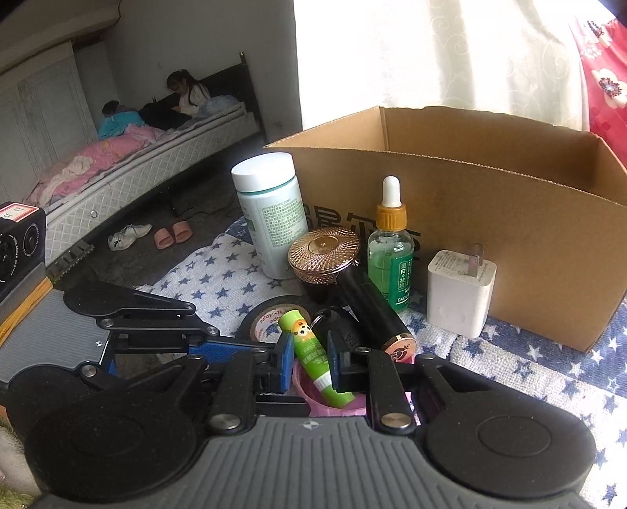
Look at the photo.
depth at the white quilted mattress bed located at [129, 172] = 140 centimetres.
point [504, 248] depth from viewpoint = 14 centimetres.
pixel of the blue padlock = Blue padlock not visible.
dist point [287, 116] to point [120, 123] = 130 centimetres.
